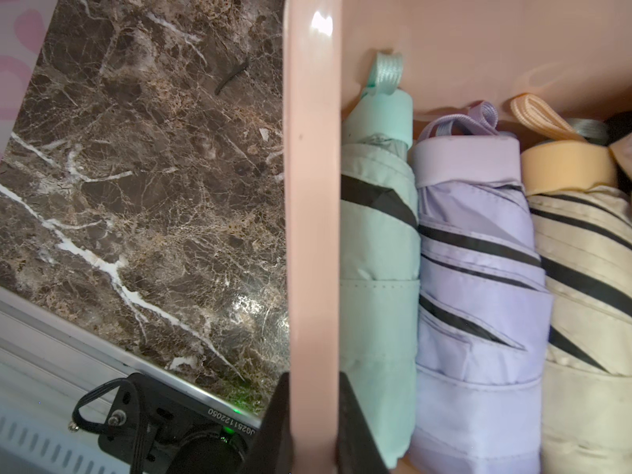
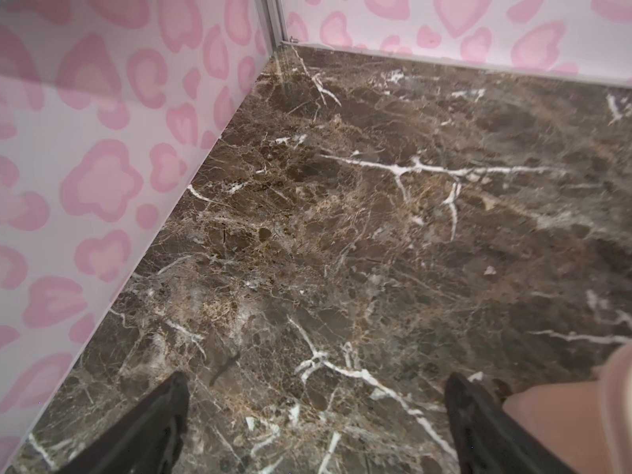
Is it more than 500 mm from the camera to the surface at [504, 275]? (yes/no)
no
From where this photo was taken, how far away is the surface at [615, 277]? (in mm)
246 mm
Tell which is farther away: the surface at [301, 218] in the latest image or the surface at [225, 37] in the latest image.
the surface at [225, 37] in the latest image
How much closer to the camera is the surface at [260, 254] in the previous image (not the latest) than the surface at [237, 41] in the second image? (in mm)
187 mm
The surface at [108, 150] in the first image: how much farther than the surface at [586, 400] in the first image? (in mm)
117 mm
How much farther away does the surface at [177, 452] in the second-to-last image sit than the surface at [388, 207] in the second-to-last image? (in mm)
106 mm
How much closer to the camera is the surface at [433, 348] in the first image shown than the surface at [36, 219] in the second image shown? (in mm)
141 mm
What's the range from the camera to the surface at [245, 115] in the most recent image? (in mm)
397 mm
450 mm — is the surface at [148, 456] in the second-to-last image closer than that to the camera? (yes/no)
yes
